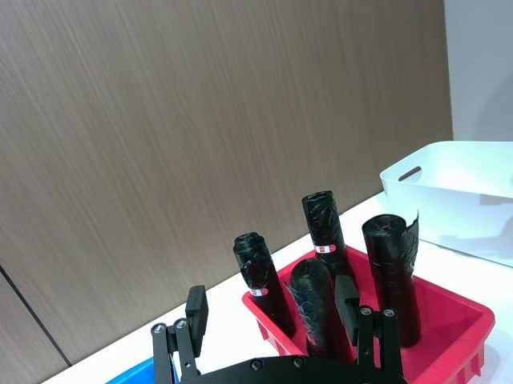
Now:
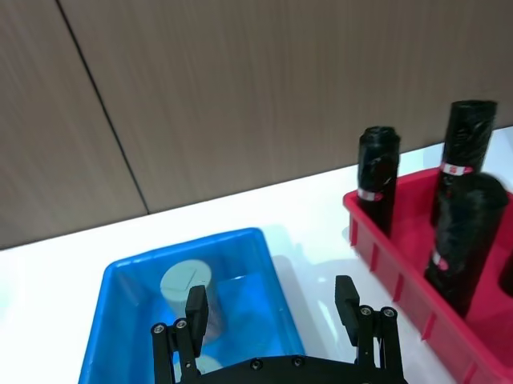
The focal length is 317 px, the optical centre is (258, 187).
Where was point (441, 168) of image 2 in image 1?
[315, 250]
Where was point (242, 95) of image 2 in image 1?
[142, 228]
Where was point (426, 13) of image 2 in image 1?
[277, 130]
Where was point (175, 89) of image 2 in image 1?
[76, 238]
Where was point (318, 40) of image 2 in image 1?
[197, 169]
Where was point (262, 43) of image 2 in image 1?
[149, 183]
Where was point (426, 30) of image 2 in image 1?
[282, 141]
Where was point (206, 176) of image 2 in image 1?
[124, 309]
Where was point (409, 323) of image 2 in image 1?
out of view
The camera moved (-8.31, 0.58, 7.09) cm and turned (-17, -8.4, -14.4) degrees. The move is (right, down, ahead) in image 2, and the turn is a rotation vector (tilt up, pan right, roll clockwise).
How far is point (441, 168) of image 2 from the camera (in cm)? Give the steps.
Same point in image 1: (315, 250)
Lens distortion: small
With the camera's turn undone = (315, 250) rotated by (17, 8.4, 14.4) degrees = (357, 175)
Parallax in x = 357 - 441 = -84 px
Pixels from centre = 357 - 258 = 99 px
Depth = (focal length × move right - pixels from centre × move ahead) / parallax = (317 × (-8.31) - 99 × 7.09) / (-84) = (-2634.27 - 701.91) / (-84) = -3336.18 / (-84) = 39.7 cm
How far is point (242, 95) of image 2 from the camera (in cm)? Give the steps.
Same point in image 1: (142, 228)
Lens distortion: small
With the camera's turn undone = (142, 228) rotated by (17, 8.4, 14.4) degrees = (196, 110)
Parallax in x = 196 - 242 = -46 px
Pixels from centre = 196 - 258 = -62 px
Depth = (focal length × move right - pixels from centre × move ahead) / parallax = (317 × (-8.31) - (-62) × 7.09) / (-46) = (-2634.27 - (-439.58)) / (-46) = -2194.69 / (-46) = 47.7 cm
